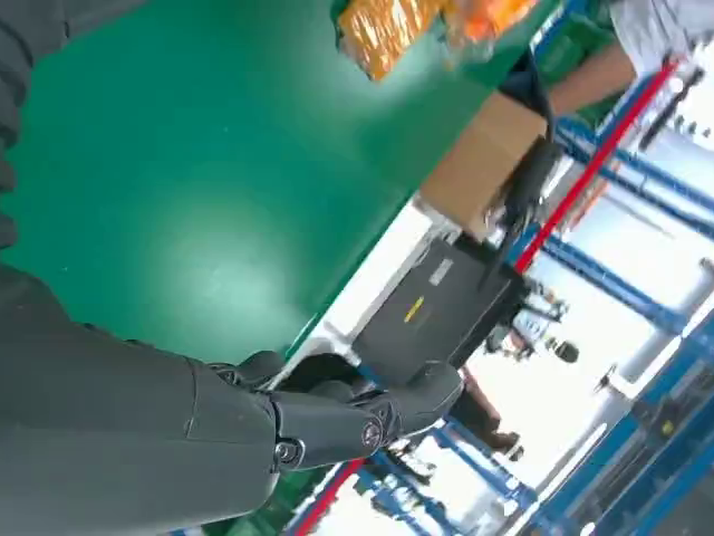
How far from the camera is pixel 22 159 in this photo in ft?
0.901

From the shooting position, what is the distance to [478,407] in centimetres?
303.8

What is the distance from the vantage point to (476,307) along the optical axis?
101.0 centimetres

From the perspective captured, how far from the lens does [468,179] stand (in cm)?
81.2

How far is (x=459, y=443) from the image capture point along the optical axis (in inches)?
96.95

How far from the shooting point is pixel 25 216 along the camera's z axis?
0.297 metres

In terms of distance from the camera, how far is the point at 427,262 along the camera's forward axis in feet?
3.726

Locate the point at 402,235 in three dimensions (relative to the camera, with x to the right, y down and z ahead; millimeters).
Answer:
(80, -59, 872)

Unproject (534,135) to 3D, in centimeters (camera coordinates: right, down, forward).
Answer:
(28.1, -21.0, 77.1)

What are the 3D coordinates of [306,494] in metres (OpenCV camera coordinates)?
(-0.295, 1.309, 2.768)

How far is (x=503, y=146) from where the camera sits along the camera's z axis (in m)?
0.790

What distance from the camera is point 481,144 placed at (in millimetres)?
809
